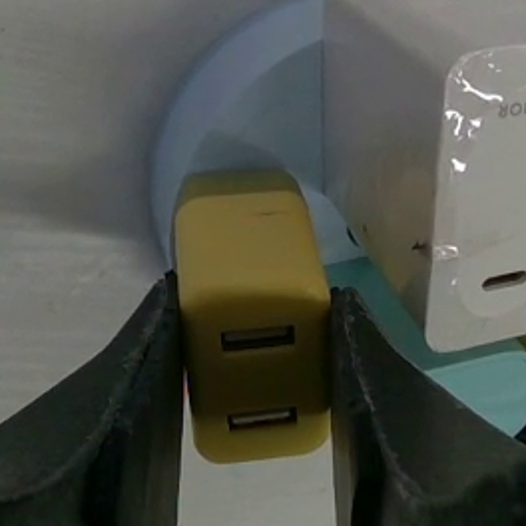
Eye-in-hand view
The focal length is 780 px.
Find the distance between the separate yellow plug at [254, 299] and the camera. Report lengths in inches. 5.1 in
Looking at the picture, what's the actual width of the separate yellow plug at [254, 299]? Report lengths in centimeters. 2.5 cm
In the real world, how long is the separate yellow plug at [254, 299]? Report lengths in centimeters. 5.8 cm
